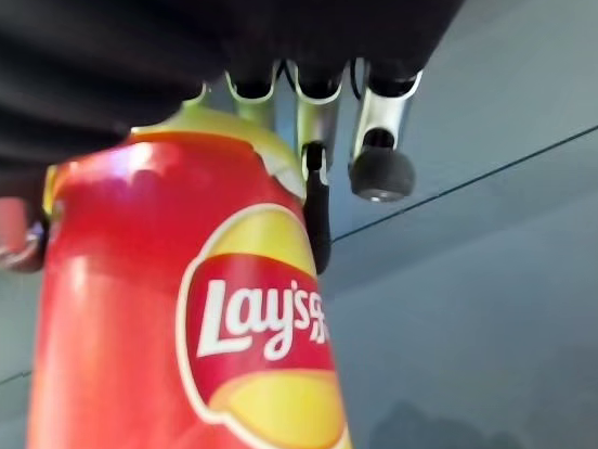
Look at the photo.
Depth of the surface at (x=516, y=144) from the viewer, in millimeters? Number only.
269

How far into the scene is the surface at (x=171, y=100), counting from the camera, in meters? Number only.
0.062

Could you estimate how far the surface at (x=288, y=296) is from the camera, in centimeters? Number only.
8.0

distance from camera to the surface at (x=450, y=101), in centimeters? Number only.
28.4

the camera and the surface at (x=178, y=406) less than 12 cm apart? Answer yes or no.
yes

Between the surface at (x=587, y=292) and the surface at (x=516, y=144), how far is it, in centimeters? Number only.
11.5

